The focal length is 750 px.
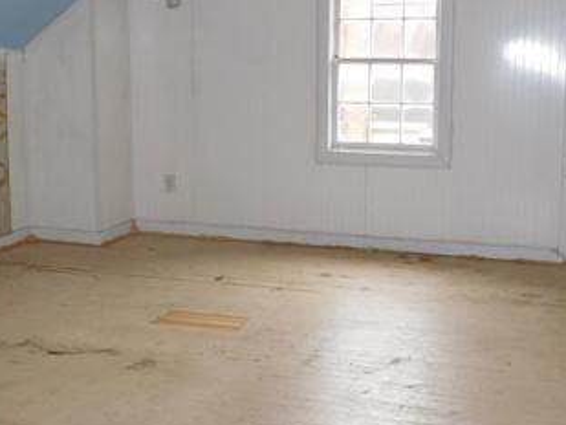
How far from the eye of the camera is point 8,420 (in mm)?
2802

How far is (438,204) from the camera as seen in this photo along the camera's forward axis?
495 centimetres

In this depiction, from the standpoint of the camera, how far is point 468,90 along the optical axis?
475cm

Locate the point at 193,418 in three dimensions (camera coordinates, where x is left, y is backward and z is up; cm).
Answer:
(32, -278, -74)

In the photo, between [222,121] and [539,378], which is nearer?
[539,378]

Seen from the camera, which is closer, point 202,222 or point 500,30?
point 500,30

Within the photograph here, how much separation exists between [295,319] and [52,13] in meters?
2.74

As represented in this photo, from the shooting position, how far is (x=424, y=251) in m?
5.02

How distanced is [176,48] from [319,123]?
119cm

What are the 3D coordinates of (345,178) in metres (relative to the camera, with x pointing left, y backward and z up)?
(-0.43, -5.13, 0.24)

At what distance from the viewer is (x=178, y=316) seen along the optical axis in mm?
3878

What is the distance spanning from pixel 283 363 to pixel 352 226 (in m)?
2.06

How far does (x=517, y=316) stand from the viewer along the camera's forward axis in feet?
12.5

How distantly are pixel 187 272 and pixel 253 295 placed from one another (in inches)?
25.6

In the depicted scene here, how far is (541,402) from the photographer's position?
9.32ft

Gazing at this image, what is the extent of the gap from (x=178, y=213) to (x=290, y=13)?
1.67 m

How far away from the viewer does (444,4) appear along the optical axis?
4692 millimetres

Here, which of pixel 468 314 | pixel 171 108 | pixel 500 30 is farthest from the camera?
pixel 171 108

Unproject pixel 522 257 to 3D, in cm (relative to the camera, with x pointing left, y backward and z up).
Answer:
(-157, -480, -29)

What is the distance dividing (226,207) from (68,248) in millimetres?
1104

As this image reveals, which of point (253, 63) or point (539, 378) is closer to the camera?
point (539, 378)

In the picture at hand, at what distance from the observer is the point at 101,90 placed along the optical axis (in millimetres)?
5219

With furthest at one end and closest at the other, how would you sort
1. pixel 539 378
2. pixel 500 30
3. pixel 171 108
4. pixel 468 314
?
pixel 171 108, pixel 500 30, pixel 468 314, pixel 539 378
